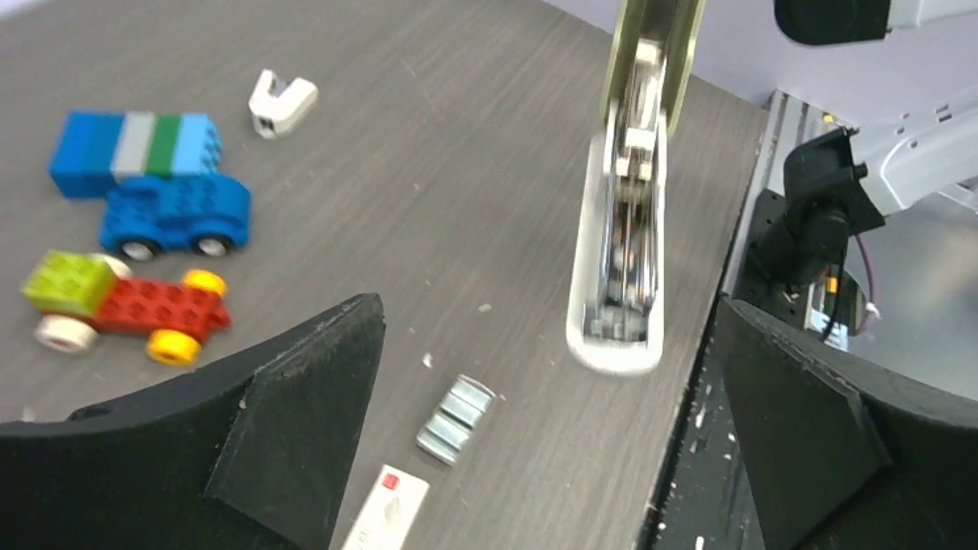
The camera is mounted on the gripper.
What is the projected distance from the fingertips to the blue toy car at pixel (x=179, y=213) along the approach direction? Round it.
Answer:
About 19 centimeters
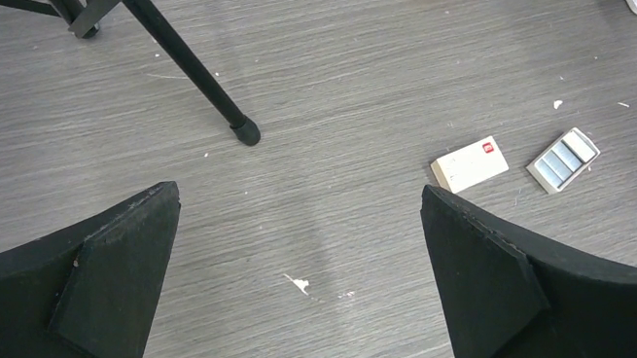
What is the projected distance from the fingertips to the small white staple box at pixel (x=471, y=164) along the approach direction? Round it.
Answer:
About 12 centimeters
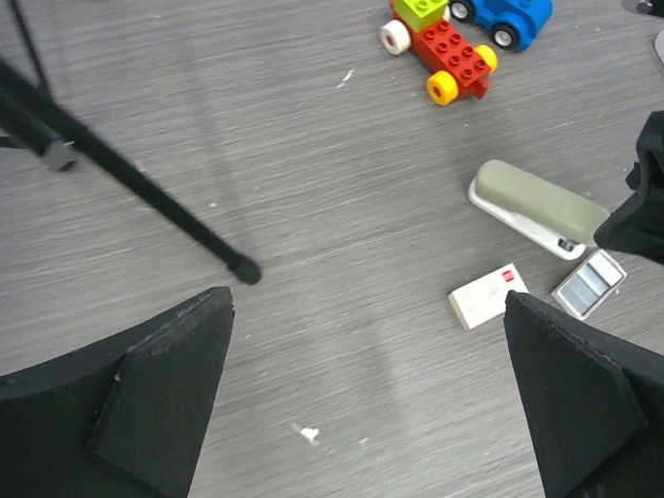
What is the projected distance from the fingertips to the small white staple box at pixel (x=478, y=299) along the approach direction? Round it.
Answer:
About 11 centimeters
